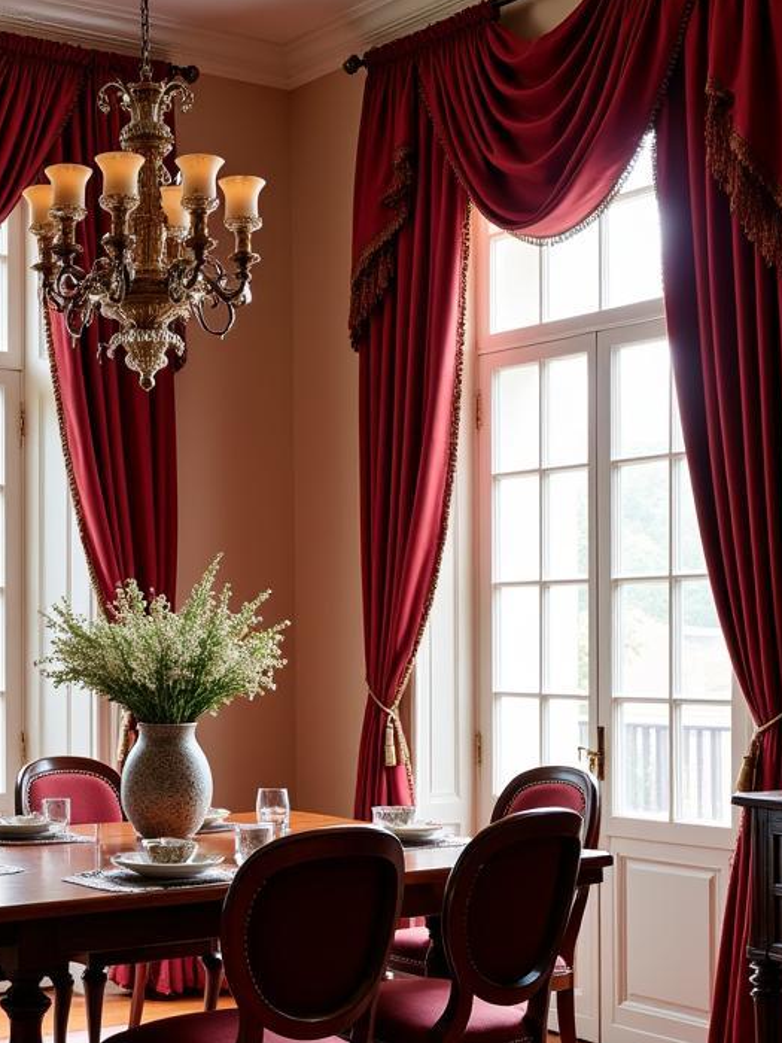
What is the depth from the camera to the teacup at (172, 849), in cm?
380.1
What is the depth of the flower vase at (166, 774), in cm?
414.1
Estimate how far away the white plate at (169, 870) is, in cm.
369.3
